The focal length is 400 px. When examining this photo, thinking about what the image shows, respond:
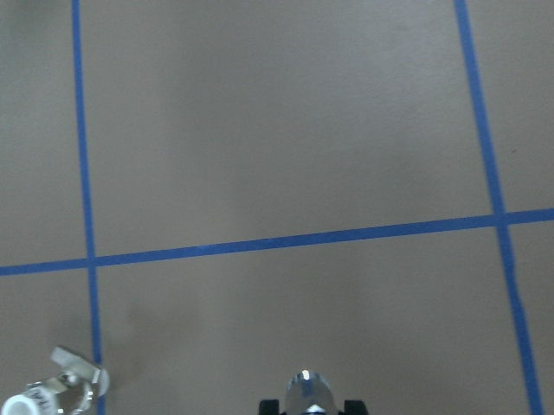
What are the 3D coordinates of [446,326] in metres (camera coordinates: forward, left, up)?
(0.338, -0.143, -0.102)

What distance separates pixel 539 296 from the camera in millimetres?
325

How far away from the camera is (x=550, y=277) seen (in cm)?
32.4

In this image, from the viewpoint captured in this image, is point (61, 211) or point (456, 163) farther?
point (61, 211)

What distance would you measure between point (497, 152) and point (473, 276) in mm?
108

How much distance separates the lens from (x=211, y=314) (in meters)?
0.383

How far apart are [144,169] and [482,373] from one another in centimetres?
36.4

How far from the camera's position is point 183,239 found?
0.397 m

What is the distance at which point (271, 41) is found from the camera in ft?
1.302

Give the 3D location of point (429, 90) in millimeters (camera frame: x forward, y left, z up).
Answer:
(359, -137, 104)

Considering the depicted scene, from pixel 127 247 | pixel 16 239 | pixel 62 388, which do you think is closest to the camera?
pixel 62 388

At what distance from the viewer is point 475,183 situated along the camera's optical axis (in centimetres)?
34.4

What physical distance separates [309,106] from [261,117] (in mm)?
48

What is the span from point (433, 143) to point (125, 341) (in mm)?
351

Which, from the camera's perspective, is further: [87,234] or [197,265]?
[87,234]

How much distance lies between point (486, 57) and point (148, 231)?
357mm

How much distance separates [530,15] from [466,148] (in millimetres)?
130

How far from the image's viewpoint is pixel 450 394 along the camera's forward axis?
1.089 feet

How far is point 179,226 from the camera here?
0.399 meters

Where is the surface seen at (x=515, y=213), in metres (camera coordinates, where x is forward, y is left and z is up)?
(0.335, -0.200, -0.006)

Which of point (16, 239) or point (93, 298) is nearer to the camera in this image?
point (93, 298)

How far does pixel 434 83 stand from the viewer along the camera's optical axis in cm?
35.9

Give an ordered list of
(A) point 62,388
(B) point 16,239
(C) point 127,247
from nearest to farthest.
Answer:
(A) point 62,388, (C) point 127,247, (B) point 16,239
